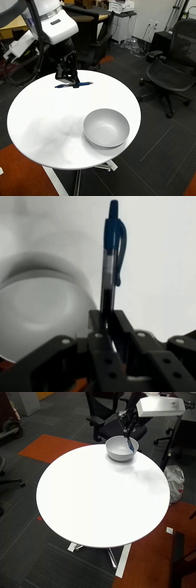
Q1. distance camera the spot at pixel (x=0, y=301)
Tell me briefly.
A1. Depth: 32.6 centimetres.

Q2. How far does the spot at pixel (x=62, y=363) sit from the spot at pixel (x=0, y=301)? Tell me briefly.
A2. Around 24.9 centimetres.

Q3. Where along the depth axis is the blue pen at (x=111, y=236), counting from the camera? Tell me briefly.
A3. I'd estimate 15.6 centimetres.

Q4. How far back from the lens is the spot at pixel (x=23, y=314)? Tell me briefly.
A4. Roughly 38.8 centimetres from the viewpoint.

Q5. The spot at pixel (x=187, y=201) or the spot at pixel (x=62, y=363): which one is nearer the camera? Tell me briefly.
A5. The spot at pixel (x=62, y=363) is nearer.

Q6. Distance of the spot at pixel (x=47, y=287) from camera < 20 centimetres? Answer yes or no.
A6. No.

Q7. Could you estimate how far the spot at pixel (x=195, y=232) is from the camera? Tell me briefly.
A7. Depth: 39.3 centimetres.

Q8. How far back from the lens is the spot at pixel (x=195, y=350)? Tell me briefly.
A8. Around 11.9 centimetres.

